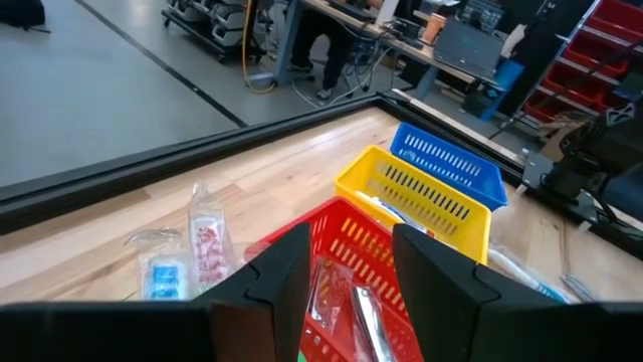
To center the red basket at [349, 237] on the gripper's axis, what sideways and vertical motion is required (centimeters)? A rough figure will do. Right by 1 cm; down by 9 cm.
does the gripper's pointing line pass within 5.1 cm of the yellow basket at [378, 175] Nope.
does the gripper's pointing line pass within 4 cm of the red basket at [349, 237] Nope.
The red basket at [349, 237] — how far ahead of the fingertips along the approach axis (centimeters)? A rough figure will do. Around 16 cm.
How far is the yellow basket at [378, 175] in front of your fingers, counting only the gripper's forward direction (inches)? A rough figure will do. Around 11 in.
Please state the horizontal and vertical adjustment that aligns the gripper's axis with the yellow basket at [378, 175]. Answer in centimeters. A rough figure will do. Right by 5 cm; down by 7 cm.
